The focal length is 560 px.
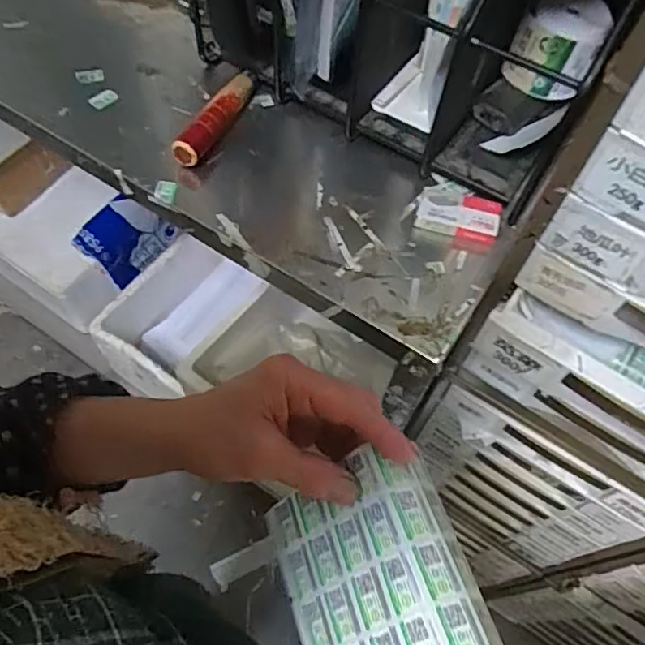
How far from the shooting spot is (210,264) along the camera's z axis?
4.450 ft

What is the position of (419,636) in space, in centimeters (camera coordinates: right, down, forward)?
(4.5, 14.5, 25.0)

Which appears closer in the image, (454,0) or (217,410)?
(217,410)

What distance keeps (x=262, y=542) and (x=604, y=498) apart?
0.850 metres

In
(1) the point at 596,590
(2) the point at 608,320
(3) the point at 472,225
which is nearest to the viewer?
(2) the point at 608,320

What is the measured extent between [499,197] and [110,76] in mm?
399

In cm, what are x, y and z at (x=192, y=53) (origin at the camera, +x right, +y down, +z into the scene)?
(-13.7, -28.3, 60.3)

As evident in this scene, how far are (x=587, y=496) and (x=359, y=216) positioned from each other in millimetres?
414

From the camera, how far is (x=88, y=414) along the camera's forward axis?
0.328m

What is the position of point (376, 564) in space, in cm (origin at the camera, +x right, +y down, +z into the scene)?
(2.7, 12.2, 27.6)

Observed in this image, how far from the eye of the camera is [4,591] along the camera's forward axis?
0.746 feet

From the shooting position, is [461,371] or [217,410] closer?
[217,410]

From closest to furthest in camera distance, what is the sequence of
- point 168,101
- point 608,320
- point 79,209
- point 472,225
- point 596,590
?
1. point 608,320
2. point 472,225
3. point 168,101
4. point 596,590
5. point 79,209

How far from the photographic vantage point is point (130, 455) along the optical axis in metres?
0.325

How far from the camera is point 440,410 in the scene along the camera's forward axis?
27.22 inches

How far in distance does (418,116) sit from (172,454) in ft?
1.290

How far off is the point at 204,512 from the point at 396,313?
994mm

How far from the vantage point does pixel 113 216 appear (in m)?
1.233

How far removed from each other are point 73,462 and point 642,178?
14.84 inches

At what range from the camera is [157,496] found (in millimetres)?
1273

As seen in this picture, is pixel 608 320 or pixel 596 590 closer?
pixel 608 320

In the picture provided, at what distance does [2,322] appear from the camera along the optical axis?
4.687 ft

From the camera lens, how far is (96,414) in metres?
0.328
